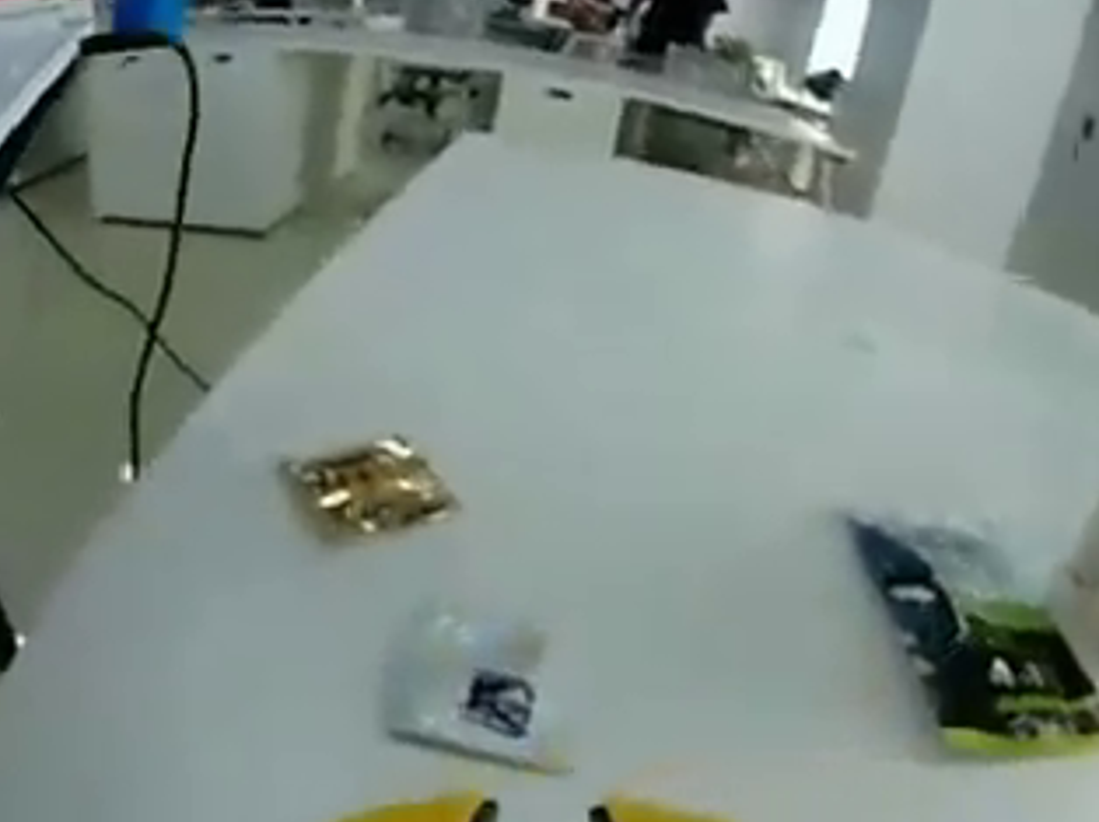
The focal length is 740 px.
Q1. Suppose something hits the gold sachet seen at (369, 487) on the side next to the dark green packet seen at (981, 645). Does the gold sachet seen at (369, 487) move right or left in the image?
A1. left

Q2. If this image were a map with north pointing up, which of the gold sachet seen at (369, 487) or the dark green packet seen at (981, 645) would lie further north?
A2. the gold sachet

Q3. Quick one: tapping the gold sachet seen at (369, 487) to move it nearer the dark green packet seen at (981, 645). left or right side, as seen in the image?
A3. left

